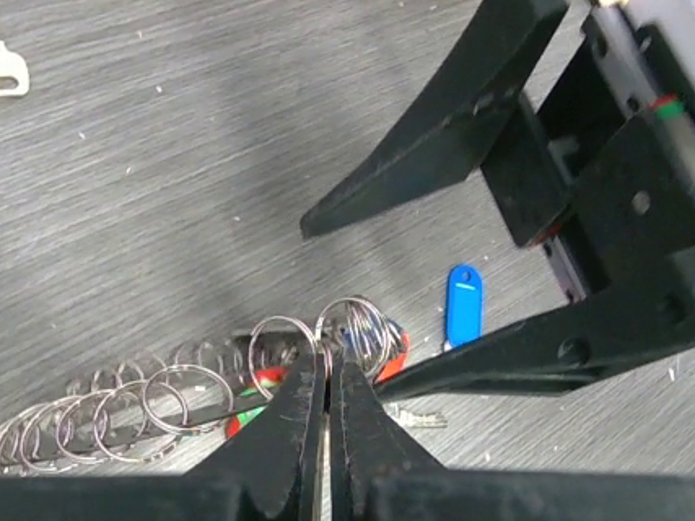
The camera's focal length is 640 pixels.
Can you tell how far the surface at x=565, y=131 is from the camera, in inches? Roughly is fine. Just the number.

8

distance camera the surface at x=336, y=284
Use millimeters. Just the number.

328

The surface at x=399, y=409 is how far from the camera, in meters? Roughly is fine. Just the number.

0.33

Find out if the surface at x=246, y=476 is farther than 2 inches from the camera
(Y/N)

Y

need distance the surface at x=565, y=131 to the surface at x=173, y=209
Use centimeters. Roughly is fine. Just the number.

18

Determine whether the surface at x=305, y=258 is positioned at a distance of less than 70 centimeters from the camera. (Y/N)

Y

